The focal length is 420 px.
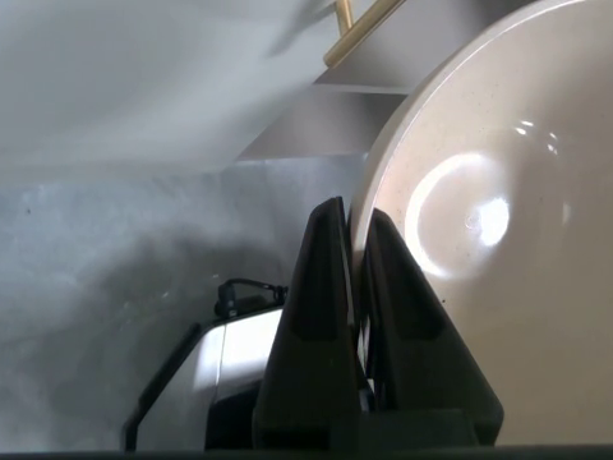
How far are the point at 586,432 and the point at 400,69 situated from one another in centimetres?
43.6

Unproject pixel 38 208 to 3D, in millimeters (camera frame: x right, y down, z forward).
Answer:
(-418, -33, 658)

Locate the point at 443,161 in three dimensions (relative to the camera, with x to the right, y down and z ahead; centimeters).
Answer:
(4.8, -2.4, 14.3)

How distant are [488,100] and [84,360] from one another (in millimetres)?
751

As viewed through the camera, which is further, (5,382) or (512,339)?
(5,382)

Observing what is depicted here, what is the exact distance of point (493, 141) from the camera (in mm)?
145

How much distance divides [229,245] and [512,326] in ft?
2.197

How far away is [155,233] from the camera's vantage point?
739 millimetres

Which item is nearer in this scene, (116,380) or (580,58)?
(580,58)

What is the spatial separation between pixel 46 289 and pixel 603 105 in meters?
0.750

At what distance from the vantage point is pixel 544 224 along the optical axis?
0.518ft

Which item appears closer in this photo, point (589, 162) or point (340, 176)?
point (589, 162)

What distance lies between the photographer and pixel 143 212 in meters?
0.731

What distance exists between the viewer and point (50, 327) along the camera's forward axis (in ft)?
2.203

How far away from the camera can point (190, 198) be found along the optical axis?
2.499 ft

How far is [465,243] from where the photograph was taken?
0.157 meters

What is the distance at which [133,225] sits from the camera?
2.371ft
